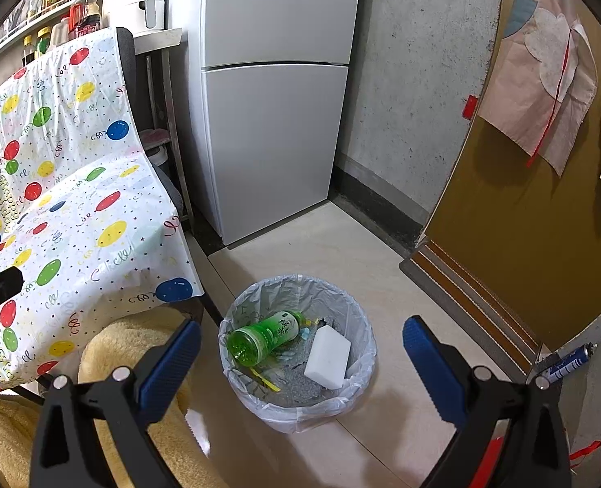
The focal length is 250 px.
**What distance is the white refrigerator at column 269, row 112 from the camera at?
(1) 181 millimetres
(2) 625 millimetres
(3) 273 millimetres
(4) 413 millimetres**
(2) 625 millimetres

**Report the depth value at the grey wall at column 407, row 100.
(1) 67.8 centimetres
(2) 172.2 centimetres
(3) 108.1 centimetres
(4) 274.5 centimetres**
(1) 67.8 centimetres

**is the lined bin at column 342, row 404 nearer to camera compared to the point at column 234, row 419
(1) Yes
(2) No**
(1) Yes

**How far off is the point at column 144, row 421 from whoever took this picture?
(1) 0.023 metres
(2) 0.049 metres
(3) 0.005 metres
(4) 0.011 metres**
(2) 0.049 metres

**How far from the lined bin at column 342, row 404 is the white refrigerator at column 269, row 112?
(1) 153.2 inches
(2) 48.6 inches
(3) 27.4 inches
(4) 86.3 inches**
(3) 27.4 inches

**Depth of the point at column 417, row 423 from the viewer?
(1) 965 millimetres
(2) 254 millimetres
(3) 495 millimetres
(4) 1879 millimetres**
(3) 495 millimetres

